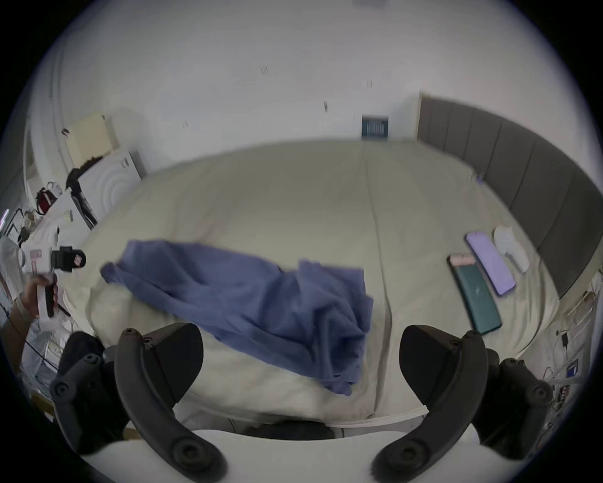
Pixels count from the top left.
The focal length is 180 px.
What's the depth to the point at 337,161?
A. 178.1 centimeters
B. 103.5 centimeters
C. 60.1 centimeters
C.
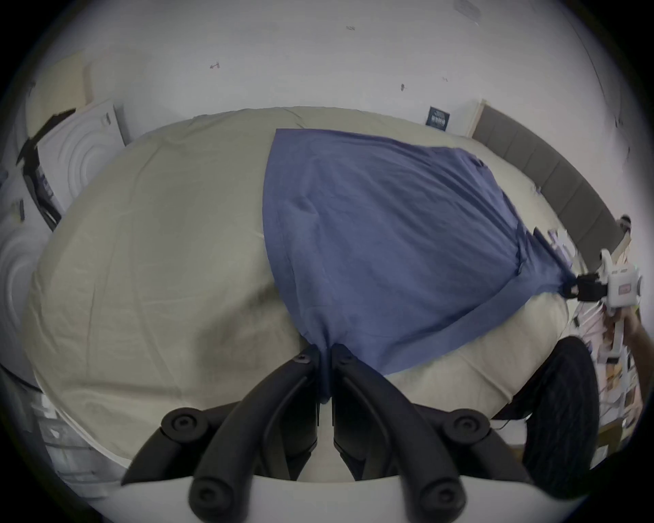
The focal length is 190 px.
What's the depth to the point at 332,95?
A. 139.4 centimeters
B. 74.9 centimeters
B.
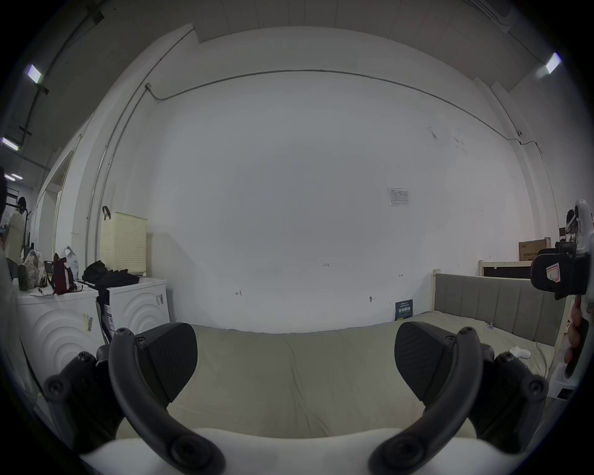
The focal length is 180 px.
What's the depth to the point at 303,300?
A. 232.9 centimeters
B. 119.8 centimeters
B.
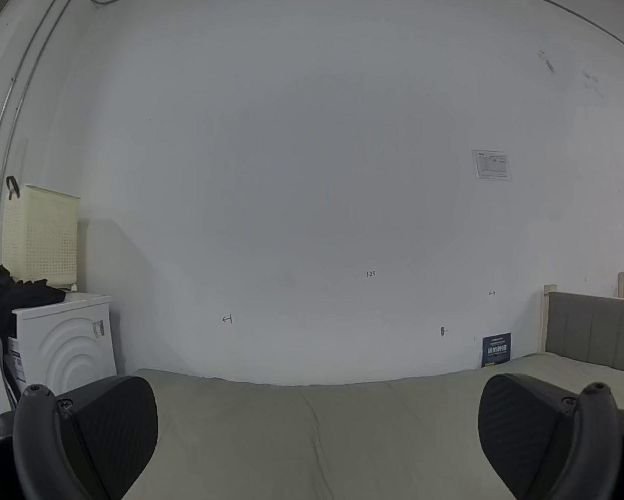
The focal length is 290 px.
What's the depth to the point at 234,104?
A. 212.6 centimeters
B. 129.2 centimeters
B.
